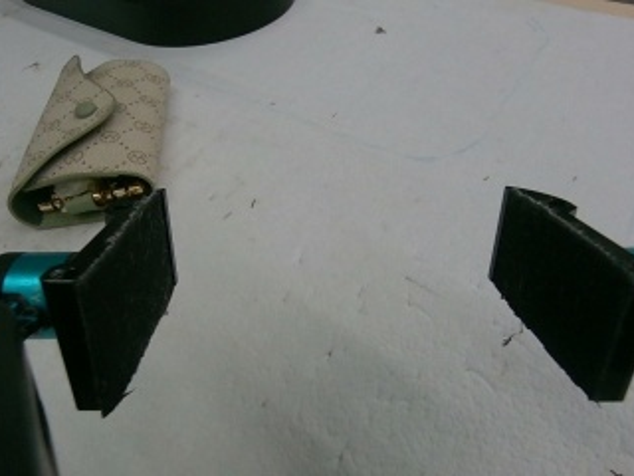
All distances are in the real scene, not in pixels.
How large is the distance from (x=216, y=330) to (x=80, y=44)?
278 millimetres

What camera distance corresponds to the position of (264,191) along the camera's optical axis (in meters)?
0.201

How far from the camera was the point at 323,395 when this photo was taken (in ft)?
0.453

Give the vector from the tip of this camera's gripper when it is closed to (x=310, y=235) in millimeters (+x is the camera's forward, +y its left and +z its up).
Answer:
(69, 7, 8)

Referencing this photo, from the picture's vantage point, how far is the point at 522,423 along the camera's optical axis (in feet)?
0.428

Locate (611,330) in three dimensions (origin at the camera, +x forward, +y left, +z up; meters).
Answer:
(0.076, -0.050, -0.016)

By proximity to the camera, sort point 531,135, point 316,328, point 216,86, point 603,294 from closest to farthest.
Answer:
point 603,294 < point 316,328 < point 531,135 < point 216,86

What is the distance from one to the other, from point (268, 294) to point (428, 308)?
59mm

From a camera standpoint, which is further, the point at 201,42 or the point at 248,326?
the point at 201,42

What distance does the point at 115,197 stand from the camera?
188 mm

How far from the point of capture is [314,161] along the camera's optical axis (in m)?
0.213

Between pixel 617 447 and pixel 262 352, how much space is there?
0.109m

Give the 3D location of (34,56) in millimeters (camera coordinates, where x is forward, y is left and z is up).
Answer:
(306, 208, 134)

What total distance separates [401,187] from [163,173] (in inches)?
4.59

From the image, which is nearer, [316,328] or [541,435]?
[541,435]

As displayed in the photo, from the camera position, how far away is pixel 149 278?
9.2 centimetres

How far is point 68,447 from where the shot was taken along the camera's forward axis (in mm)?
130

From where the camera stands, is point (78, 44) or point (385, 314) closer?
point (385, 314)

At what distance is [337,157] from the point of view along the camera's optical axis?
0.213 m

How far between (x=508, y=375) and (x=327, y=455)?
63mm

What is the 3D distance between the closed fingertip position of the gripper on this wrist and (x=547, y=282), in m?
0.049

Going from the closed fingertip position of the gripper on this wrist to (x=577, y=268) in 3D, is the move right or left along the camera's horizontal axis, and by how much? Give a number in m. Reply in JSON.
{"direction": "right", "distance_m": 0.045}

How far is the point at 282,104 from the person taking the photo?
24.7 cm

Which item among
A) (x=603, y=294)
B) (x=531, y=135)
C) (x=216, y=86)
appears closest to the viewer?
(x=603, y=294)

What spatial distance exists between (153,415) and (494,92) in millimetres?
231

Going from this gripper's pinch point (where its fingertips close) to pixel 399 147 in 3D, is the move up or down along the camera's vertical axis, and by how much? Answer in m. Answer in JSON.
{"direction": "up", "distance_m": 0.051}

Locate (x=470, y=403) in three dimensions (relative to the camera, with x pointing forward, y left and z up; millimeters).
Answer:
(135, -47, -51)
